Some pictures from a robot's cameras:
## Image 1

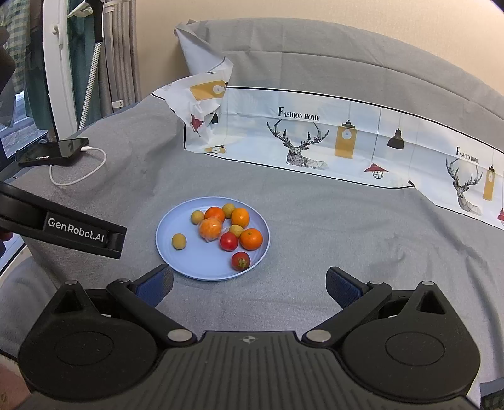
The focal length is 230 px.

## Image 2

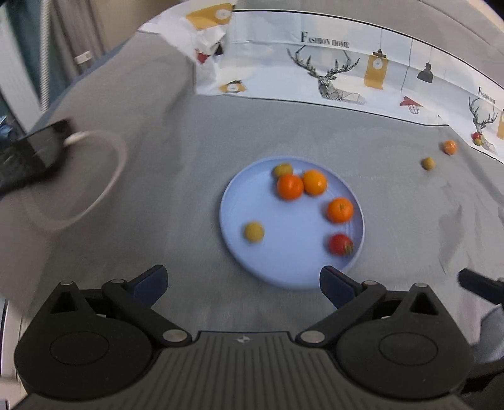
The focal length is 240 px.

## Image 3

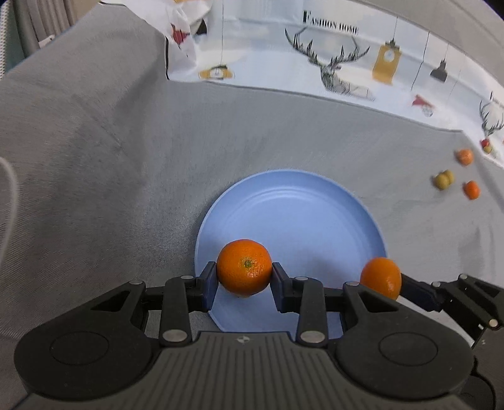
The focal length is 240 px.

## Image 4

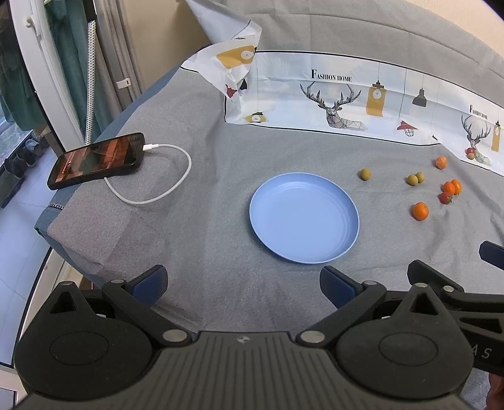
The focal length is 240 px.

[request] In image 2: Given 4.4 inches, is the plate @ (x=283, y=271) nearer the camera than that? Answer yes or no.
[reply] no
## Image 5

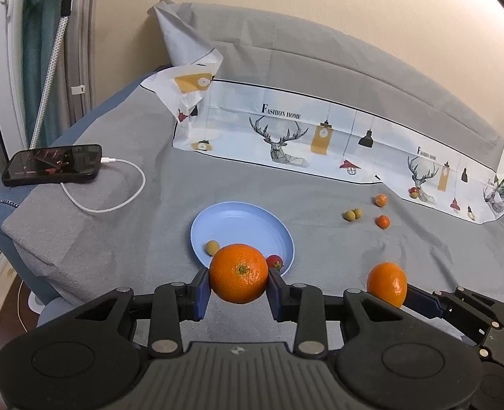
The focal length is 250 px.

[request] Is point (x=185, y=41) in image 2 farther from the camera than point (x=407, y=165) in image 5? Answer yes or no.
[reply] no
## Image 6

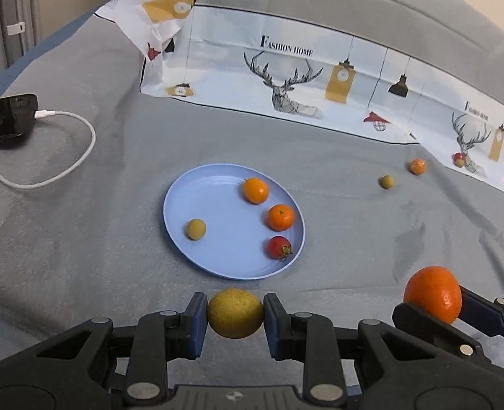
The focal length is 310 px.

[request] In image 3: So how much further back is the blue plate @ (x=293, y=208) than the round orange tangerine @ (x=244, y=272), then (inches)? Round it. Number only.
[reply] 5
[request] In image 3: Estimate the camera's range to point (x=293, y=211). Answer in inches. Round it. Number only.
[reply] 10
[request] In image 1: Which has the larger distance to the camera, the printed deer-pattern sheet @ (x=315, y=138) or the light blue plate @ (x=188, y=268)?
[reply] printed deer-pattern sheet
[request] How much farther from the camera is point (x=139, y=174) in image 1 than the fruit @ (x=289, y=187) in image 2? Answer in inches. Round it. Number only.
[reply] 5
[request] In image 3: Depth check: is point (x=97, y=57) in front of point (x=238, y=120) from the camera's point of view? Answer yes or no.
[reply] yes
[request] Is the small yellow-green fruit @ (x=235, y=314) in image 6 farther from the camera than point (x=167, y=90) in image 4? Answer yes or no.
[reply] no
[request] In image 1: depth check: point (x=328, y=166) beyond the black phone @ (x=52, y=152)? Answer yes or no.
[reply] yes
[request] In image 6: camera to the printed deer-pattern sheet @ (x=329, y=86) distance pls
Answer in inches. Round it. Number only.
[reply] 29
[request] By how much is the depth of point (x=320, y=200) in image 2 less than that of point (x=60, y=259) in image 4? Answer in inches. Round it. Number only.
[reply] 18
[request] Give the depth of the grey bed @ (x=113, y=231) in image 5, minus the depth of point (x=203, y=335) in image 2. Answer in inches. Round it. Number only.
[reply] 10
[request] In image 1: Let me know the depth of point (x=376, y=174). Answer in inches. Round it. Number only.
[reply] 24
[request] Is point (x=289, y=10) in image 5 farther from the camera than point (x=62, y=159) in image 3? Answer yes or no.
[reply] yes
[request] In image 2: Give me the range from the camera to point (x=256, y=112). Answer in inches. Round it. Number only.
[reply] 17
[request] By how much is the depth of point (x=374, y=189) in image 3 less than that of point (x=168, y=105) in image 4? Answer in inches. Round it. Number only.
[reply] 4
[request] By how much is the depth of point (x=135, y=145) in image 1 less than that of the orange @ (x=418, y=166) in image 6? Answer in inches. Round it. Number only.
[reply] 8
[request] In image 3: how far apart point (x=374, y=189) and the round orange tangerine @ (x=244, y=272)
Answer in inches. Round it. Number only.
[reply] 10
